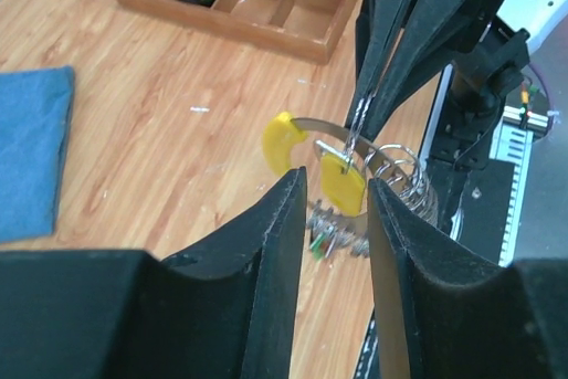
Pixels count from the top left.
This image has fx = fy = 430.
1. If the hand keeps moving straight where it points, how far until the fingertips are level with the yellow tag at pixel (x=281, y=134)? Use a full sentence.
Measured along the approach axis, the fingertips are short of the yellow tag at pixel (x=281, y=134) by 4.5 cm.
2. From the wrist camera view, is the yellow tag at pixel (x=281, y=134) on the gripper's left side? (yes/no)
Yes.
